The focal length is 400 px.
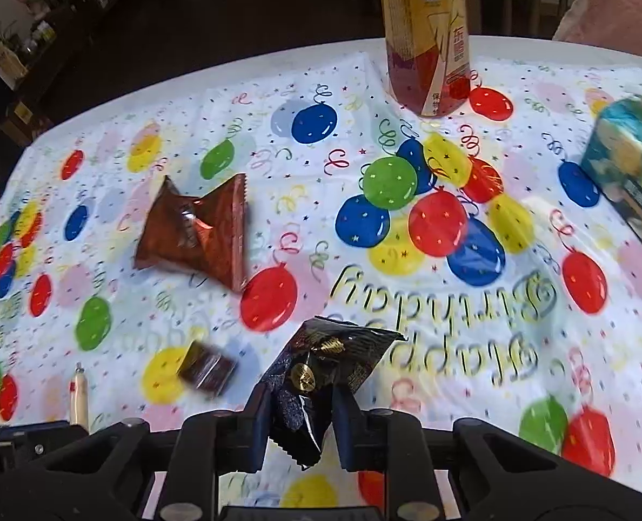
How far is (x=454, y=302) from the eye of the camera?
256mm

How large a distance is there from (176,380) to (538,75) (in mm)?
432

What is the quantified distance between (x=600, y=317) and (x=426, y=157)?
0.179 meters

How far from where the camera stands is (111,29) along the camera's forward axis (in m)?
2.406

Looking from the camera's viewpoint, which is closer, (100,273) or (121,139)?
(100,273)

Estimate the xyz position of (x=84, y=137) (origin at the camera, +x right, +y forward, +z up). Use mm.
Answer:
(-312, 458, 172)

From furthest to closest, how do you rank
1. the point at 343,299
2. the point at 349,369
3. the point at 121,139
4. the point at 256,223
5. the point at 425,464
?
the point at 121,139 → the point at 256,223 → the point at 343,299 → the point at 349,369 → the point at 425,464

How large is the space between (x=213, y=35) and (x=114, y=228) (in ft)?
6.340

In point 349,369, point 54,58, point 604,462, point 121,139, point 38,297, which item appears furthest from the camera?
point 54,58

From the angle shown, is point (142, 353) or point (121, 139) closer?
point (142, 353)

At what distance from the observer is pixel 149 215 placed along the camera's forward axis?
30.1 centimetres

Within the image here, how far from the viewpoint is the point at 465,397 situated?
226mm

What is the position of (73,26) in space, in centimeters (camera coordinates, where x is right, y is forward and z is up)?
(-172.3, 213.9, 173.8)

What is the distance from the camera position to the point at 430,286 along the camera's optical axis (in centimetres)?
26.4

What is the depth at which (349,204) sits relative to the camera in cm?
30.8

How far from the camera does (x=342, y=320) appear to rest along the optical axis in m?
0.268

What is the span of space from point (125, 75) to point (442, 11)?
2209 mm

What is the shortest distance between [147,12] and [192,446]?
10.491ft

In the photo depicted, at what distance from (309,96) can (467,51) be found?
0.160 metres

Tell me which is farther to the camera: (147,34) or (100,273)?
(147,34)

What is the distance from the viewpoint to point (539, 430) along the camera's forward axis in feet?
0.668

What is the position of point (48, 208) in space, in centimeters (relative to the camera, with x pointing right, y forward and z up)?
(-32.8, 41.0, 7.1)

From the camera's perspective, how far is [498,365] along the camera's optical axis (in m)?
0.230
